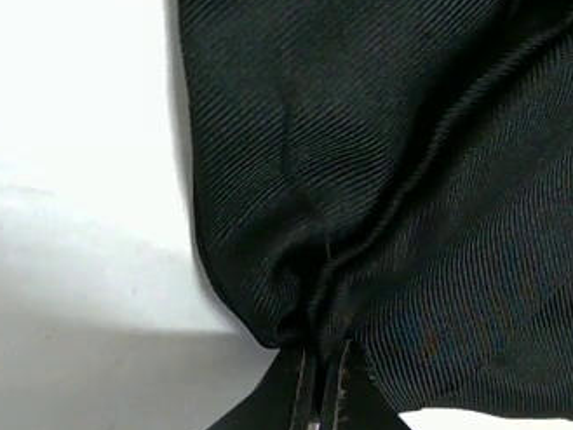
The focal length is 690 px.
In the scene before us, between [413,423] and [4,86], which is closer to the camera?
[4,86]

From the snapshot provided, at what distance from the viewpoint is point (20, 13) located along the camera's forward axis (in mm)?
100

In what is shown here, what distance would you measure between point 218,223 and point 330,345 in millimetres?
34

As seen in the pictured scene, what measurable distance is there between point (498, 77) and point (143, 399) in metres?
0.095

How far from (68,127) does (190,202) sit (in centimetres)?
2.4

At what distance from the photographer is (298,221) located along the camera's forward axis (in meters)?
0.131

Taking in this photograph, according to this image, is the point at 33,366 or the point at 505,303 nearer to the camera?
the point at 33,366

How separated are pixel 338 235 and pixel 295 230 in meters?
0.011

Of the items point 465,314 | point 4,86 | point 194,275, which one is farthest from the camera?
point 465,314

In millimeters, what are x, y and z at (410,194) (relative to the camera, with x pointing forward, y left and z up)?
(140, -25, 4)

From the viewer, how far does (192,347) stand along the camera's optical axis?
0.135 meters

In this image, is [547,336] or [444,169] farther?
[547,336]

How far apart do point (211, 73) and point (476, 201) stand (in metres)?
0.064

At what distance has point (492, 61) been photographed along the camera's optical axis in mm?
135

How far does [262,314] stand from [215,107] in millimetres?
42

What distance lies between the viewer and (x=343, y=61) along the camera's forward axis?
12.5 centimetres

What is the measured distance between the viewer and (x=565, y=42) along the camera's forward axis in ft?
0.441

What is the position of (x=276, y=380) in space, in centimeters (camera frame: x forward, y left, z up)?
(11.3, 0.2, -2.8)

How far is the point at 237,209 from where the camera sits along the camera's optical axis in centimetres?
12.6

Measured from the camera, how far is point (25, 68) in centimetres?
10.3

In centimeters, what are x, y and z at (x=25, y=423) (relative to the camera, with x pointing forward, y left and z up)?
(12.4, 4.7, -3.8)

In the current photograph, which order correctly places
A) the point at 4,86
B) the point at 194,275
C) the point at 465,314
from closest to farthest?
the point at 4,86 < the point at 194,275 < the point at 465,314

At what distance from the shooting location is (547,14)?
13.4cm
